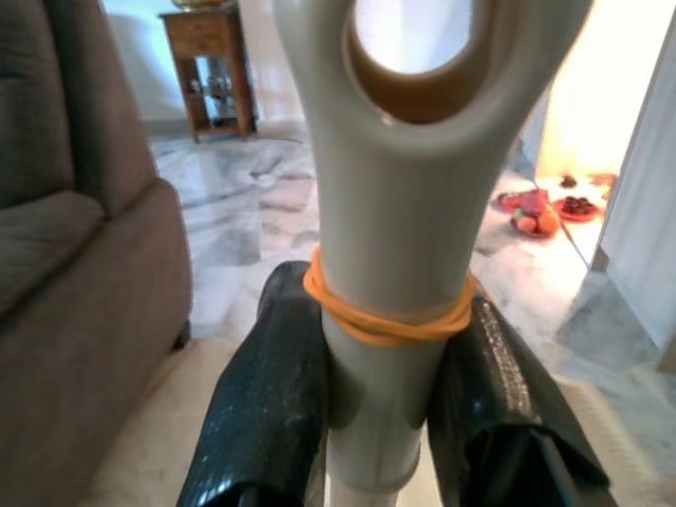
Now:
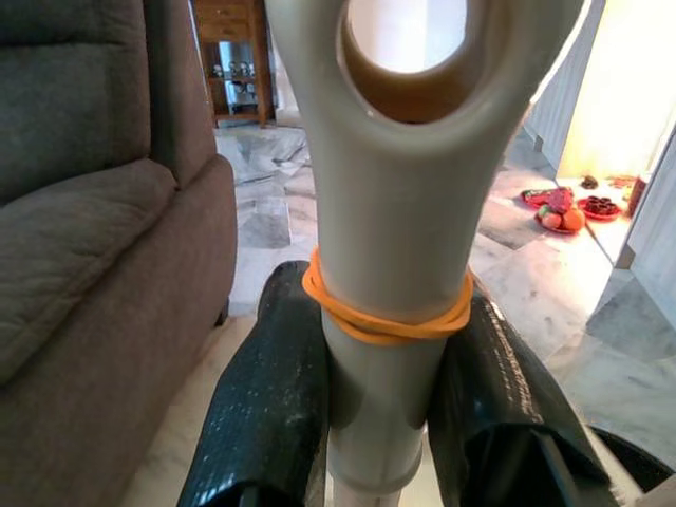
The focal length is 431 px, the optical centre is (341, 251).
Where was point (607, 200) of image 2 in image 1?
[585, 200]
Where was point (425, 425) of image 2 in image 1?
on the gripper
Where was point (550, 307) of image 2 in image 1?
[521, 316]
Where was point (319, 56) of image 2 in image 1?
moved
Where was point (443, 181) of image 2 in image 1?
on the gripper
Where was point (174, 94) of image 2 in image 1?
[99, 122]
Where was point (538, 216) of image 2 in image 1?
[513, 219]
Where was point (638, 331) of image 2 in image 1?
[610, 338]
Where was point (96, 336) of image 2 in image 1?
out of view
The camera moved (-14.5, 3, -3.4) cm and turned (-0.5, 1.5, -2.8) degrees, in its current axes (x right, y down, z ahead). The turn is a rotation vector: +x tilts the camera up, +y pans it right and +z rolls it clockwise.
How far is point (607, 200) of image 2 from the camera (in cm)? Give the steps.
Match in image 1: (585, 200)
Lens distortion: small
Corrected for the turn = (585, 200) rotated by (0.5, -1.5, 2.8) degrees = (573, 208)
Disparity in x = 573 - 607 = -34 px
Pixels from centre = 573 - 341 = 232 px
Depth = (focal length × move right - pixels from centre × move ahead) / disparity = (431 × (-14.5) - 232 × (-3.4)) / (-34) = (-6249.5 - (-788.8)) / (-34) = -5460.7 / (-34) = 160.6 cm
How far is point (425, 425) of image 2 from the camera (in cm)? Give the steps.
Match in image 1: it moves with the camera, so can't triangulate
Depth by eye ≈ 8.2 cm
